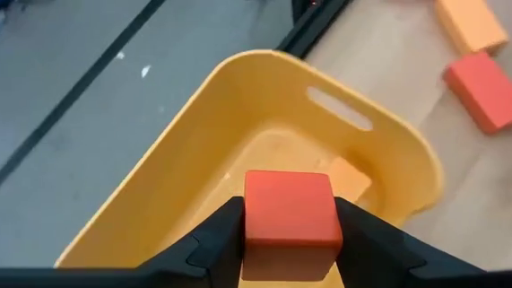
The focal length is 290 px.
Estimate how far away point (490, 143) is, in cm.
21.5
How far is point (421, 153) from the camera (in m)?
0.15
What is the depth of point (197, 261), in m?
0.06
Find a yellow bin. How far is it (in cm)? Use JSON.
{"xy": [240, 135], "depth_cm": 23.3}
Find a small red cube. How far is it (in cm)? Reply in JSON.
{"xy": [290, 211], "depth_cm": 9.3}
